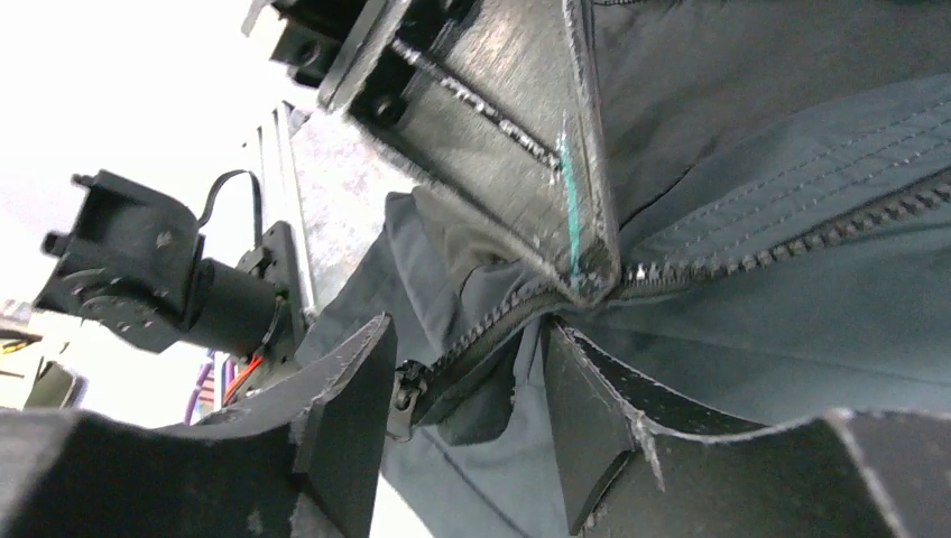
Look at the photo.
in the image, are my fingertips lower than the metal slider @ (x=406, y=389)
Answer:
No.
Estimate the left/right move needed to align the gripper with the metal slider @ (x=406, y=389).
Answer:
0.7 inches left.
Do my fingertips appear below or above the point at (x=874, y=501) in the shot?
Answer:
Above.
